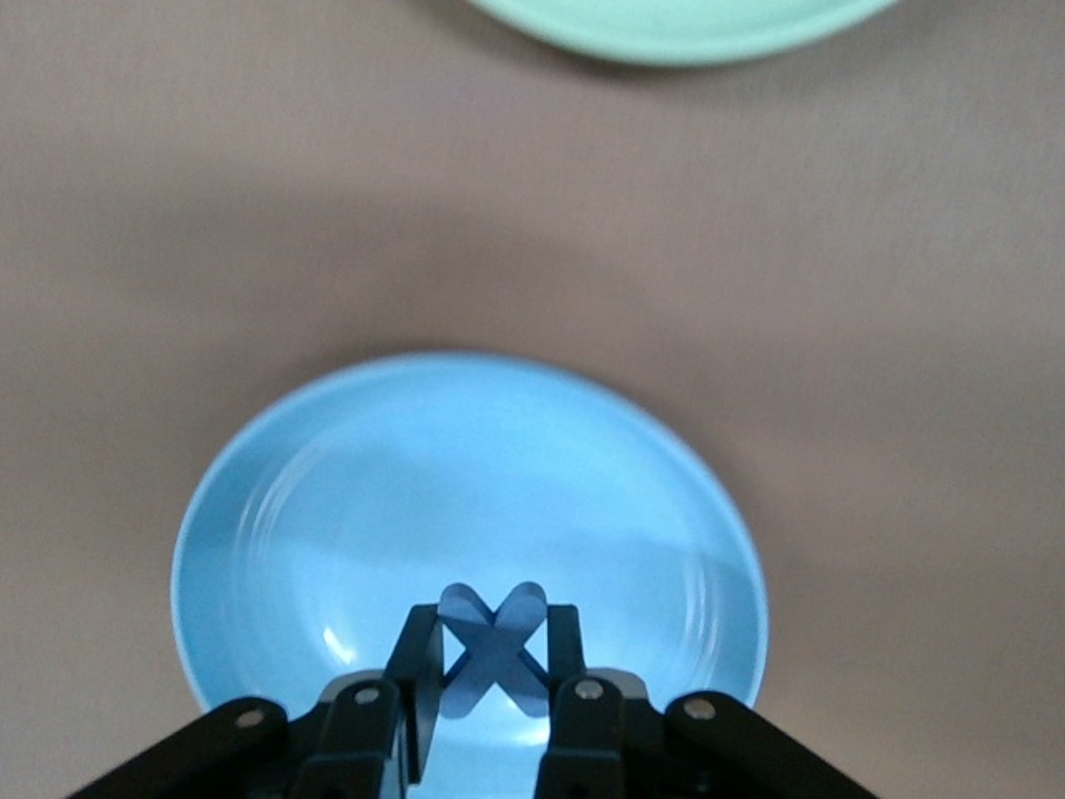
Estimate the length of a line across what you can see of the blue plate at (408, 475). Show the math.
True size ≈ 17.5 cm
Edges: (179, 538), (743, 525)
Size in pixels = √((743 − 179)² + (538 − 525)²) = 564 px
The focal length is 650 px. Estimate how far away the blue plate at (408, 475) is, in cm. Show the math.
Depth = focal length × true size / size in pixels = 650 × 17.5 / 564 = 20.2 cm
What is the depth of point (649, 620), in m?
0.226
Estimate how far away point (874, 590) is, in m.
0.226
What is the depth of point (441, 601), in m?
0.149
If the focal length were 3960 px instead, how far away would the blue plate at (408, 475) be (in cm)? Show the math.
Depth = focal length × true size / size in pixels = 3960 × 17.5 / 564 = 122.9 cm
